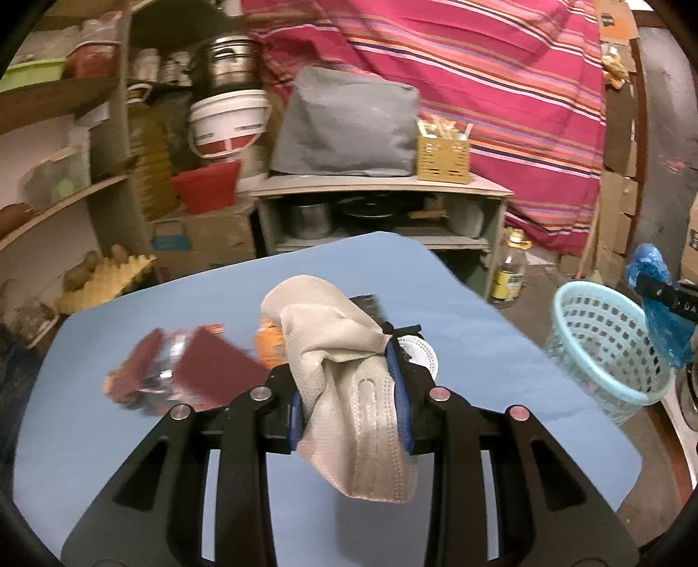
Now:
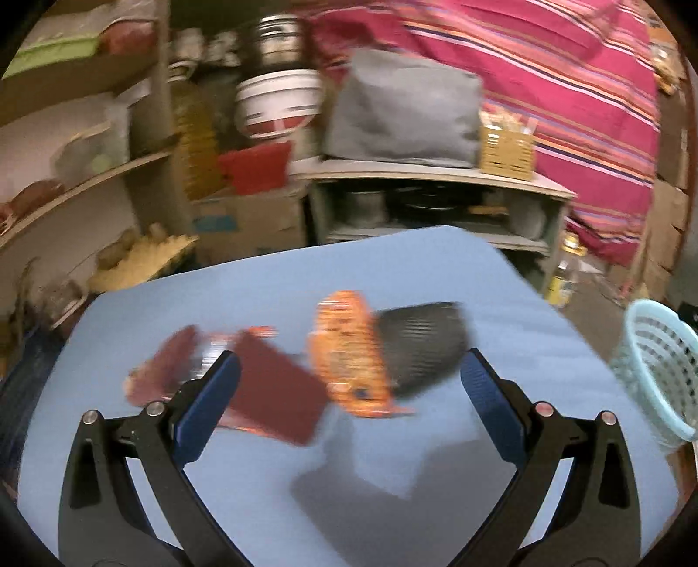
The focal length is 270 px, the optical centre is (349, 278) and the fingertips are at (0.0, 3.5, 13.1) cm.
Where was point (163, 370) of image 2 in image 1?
[139, 367]
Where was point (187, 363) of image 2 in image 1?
[158, 359]
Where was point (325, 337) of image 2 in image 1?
[270, 333]
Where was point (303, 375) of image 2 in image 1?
[252, 364]
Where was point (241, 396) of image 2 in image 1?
[201, 382]
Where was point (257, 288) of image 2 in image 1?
[210, 297]
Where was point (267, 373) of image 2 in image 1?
[220, 359]
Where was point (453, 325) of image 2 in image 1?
[373, 313]
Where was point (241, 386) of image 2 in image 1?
[200, 373]
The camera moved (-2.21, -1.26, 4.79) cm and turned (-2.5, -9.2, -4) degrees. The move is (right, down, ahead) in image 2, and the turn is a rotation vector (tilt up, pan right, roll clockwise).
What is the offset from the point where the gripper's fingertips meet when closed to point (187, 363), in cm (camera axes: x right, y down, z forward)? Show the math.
Match in image 1: (158, 359)
Lens distortion: noticeable, but triangulation still works here
Corrected for the turn = (158, 359) rotated by (2.5, 9.2, 4) degrees = (214, 329)
Disparity in y = 329 - 363 = -34 px
Pixels from centre = 329 - 278 = 51 px
Depth = (focal length · move down - pixels from centre · move ahead) / disparity = (270 · (-1.26) - 51 · 4.79) / (-34) = (-340.2 - 244.29) / (-34) = -584.49 / (-34) = 17.2 cm
Right of the camera ≈ -12.3 cm
Down from the camera ≈ 6.5 cm
From the fingertips = (right, down, depth) - fingertips = (-12.3, 6.5, 17.2) - (0.0, 3.5, 13.1) = (-12.3, 3.0, 4.1) cm
Between the fingers? no
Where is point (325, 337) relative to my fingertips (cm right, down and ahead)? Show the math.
Match in image 1: (270, 333)
Lens distortion: too large to triangulate
Estimated depth ≈ 25.6 cm
Right of the camera = (x - centre x) · depth / focal length = (325 - 349) · 25.6 / 270 = -2.3 cm
Down from the camera = (y - centre y) · depth / focal length = (337 - 278) · 25.6 / 270 = 5.6 cm
From the fingertips = (right, down, depth) - fingertips = (-2.3, 5.6, 25.6) - (0.0, 3.5, 13.1) = (-2.3, 2.1, 12.5) cm
Between the fingers? no
